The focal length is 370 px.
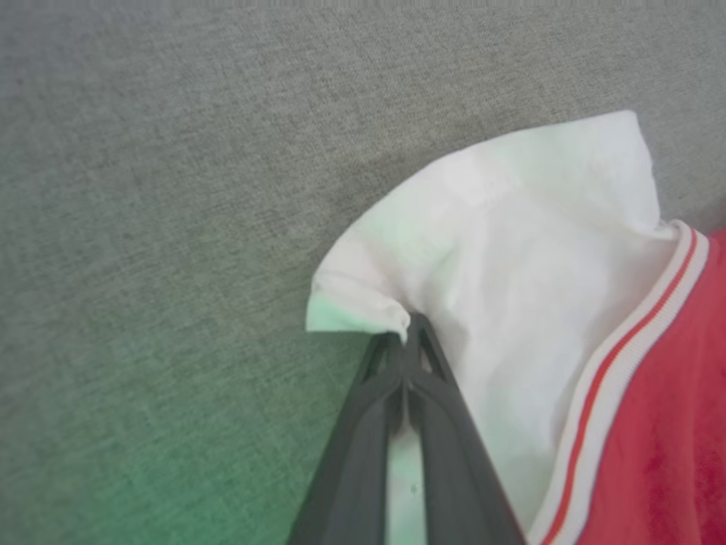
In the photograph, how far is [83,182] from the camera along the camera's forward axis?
94 mm

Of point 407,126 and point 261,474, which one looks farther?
point 407,126

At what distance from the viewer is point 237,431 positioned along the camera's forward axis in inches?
3.59

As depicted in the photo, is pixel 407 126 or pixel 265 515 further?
pixel 407 126

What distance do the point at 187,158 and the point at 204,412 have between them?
0.063 metres

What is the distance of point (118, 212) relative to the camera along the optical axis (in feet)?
0.310

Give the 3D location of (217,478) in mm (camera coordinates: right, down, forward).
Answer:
(-34, 48, 88)

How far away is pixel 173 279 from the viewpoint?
0.094 metres

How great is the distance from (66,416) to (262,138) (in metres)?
0.080

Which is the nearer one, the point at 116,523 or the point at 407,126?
the point at 116,523

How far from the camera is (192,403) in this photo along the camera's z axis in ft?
0.295

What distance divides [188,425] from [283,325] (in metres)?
0.031

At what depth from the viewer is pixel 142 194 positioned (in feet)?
0.317

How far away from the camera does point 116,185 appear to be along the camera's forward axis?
0.096m

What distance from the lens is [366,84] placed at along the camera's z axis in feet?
0.395

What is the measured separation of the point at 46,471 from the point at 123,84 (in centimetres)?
9.2

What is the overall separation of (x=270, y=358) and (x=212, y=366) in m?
0.013

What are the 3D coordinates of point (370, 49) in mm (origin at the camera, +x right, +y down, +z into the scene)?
(3, -73, 124)

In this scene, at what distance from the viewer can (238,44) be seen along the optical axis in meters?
0.112

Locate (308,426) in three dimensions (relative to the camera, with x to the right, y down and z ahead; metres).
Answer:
(-0.014, 0.040, 0.095)

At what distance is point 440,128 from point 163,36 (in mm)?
83
